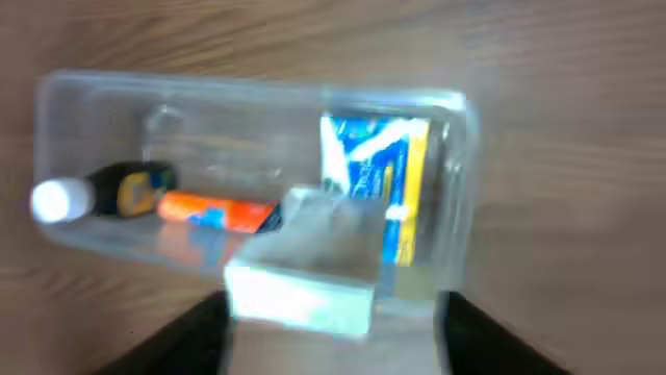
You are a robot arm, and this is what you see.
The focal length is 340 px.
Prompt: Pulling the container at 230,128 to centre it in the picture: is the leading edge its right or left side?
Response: Right

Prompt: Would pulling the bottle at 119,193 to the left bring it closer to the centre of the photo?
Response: No

